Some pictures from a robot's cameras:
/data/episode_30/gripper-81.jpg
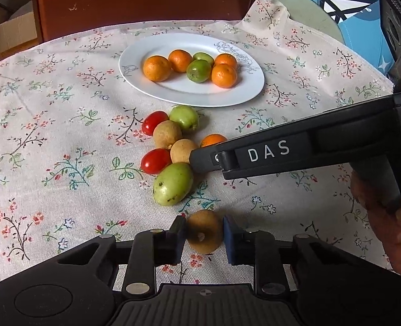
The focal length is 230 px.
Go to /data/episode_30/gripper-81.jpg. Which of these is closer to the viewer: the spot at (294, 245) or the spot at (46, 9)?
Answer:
The spot at (294, 245)
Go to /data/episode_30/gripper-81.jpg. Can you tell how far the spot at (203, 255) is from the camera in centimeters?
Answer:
Approximately 16 centimetres
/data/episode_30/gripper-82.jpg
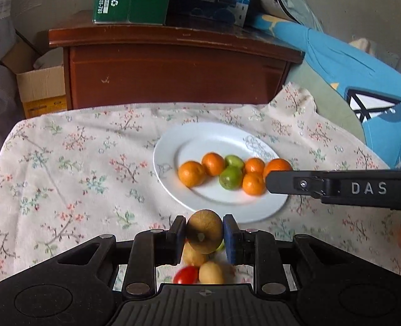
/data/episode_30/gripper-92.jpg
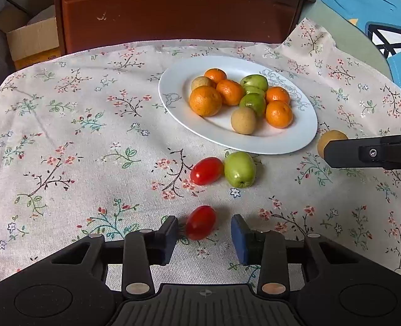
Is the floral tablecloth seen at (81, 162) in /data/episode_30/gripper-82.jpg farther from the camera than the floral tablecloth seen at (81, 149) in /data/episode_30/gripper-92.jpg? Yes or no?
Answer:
Yes
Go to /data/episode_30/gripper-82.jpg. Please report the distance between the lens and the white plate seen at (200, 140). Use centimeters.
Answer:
Approximately 38 centimetres
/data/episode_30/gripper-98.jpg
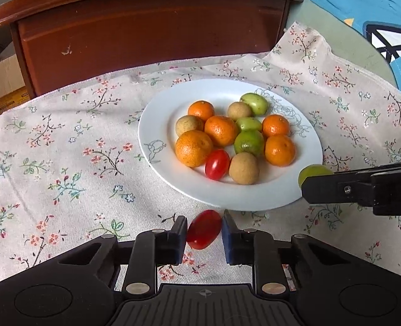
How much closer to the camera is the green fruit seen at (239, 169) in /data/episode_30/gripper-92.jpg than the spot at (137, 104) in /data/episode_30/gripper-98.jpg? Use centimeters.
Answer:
9 centimetres
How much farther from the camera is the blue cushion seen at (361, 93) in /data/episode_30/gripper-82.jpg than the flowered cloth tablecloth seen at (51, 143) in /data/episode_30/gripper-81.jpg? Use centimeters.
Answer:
12 centimetres
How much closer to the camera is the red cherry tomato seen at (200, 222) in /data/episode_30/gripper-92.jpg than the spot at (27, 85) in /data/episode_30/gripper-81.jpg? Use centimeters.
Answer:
10 centimetres
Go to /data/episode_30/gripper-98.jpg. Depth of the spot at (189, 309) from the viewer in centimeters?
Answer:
Approximately 5 centimetres
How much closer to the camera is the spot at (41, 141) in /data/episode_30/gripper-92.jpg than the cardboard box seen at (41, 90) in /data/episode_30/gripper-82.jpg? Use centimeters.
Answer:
21 centimetres
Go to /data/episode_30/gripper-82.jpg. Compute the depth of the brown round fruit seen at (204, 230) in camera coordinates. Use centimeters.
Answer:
Approximately 14 centimetres
